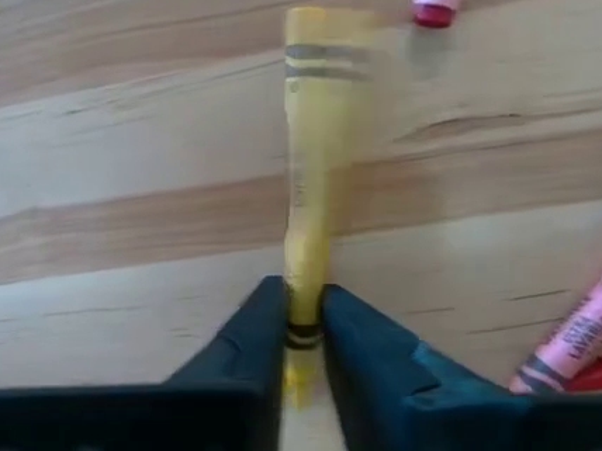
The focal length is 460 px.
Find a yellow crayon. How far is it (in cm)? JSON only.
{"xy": [328, 62], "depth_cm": 9.1}
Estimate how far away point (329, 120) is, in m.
0.091
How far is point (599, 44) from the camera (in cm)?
8.8
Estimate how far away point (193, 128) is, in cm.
10.0
